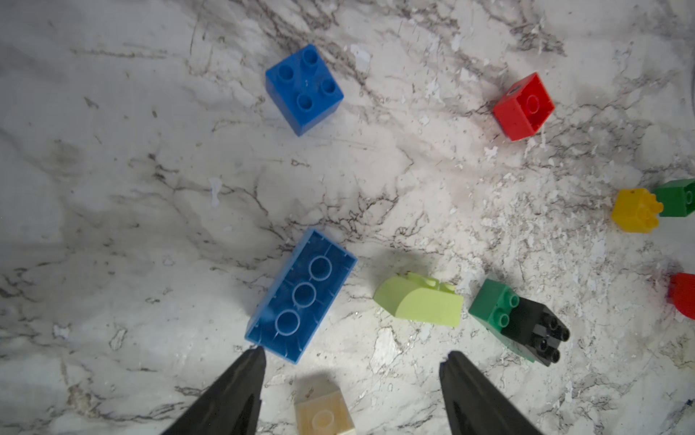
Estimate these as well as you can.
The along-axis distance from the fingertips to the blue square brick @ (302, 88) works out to 3.4 inches.
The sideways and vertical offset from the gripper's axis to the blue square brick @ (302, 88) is 1.0 inches to the left and 3.5 inches up.
